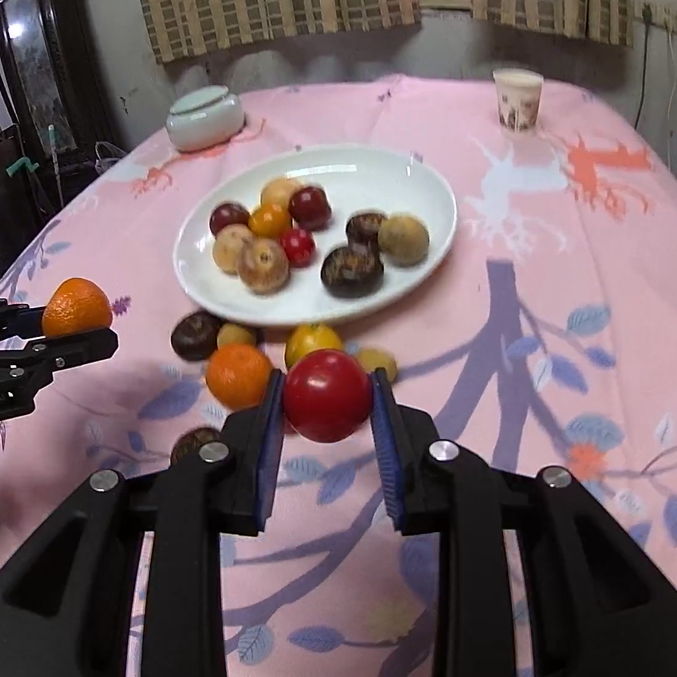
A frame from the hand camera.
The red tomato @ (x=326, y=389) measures 2.7 centimetres across.
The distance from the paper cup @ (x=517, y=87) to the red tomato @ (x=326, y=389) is 48.0 centimetres.
